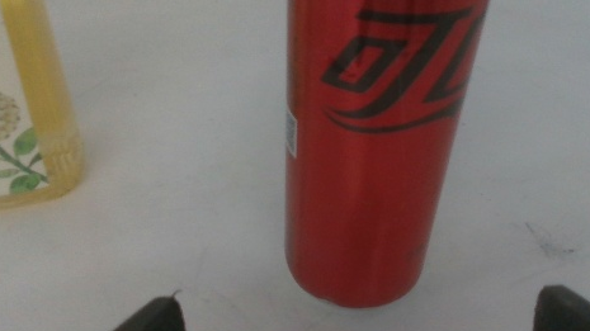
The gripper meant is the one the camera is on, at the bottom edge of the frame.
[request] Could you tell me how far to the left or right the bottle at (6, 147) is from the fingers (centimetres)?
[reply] Approximately 13.8 centimetres left.
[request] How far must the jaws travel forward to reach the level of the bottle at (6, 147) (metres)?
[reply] About 0.124 metres along the axis.
